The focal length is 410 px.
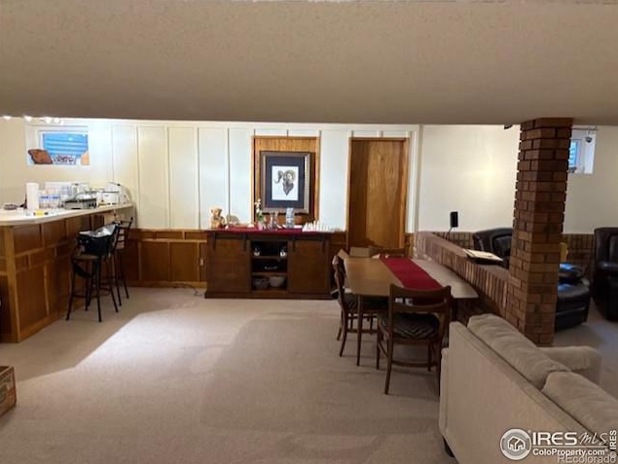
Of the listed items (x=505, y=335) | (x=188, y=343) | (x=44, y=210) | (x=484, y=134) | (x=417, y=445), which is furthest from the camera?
(x=484, y=134)

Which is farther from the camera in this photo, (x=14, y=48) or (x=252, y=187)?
(x=252, y=187)

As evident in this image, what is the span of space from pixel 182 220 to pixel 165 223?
0.24 m

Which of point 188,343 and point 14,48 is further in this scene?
point 188,343

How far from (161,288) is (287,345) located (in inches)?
106

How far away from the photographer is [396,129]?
18.1 feet

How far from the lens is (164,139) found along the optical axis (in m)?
5.59

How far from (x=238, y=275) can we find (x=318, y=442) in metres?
3.10

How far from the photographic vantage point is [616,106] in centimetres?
205

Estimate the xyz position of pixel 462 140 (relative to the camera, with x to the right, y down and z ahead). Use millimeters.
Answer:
(2070, -1232, 5498)

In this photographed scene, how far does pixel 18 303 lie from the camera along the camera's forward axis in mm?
3743

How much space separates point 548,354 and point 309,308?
3.15 metres

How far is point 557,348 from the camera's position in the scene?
2.14 metres

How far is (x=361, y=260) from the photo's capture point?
4.13 m

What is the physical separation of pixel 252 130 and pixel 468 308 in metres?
3.56

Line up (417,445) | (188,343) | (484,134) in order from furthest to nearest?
(484,134), (188,343), (417,445)

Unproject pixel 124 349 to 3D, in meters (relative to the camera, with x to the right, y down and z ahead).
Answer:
(-1.66, 1.06, 3.67)

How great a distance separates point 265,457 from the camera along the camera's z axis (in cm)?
227

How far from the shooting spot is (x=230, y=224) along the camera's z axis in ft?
18.4

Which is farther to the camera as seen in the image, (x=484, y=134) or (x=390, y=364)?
(x=484, y=134)

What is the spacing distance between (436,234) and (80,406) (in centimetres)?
433

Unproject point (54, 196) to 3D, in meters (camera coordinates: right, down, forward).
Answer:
(-3.00, -0.41, 4.80)

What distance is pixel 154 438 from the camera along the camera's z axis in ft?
7.95
